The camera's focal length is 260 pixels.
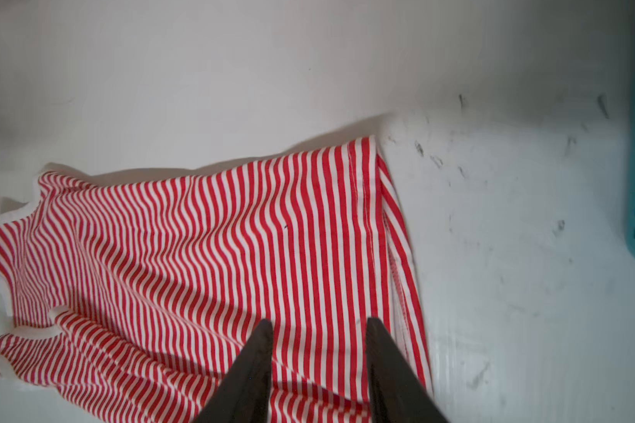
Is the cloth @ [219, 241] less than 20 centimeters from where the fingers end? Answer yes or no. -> yes
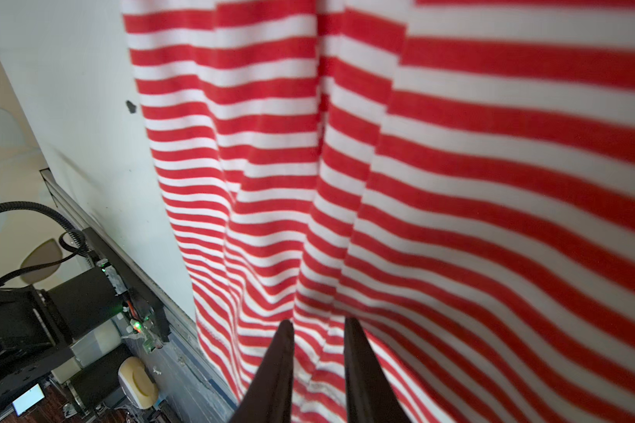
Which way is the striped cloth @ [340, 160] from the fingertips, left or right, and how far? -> 0.7 centimeters to the right
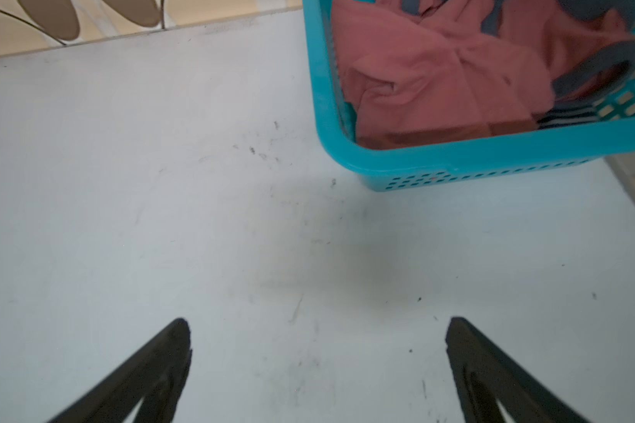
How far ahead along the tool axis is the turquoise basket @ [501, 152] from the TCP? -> 5.7 centimeters
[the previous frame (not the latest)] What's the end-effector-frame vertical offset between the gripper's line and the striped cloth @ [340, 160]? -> 6.1 centimeters up
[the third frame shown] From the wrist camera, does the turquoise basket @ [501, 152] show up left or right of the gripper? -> right
